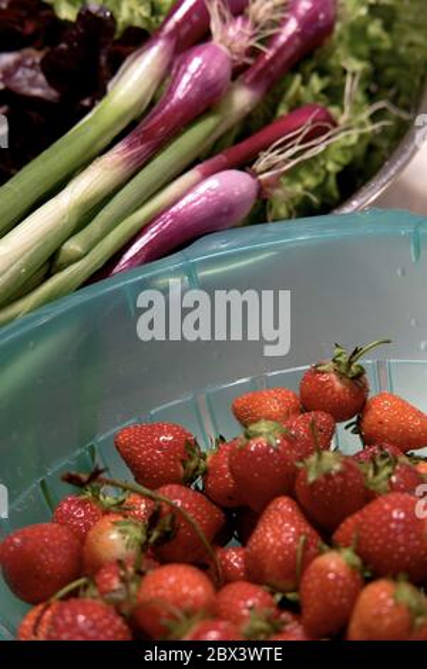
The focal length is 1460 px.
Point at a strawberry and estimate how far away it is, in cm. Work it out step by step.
Location: (281, 547)
Endpoints: (272, 587), (291, 500)
Size in pixels = √((291 − 272)² + (587 − 500)²) = 89 px
Real size ≈ 3.3 cm
Depth = focal length × real size / size in pixels = 1460 × 3.3 / 89 = 54.1 cm
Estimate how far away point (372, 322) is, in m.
0.71
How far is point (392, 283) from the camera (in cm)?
70.9
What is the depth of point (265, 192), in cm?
80.1
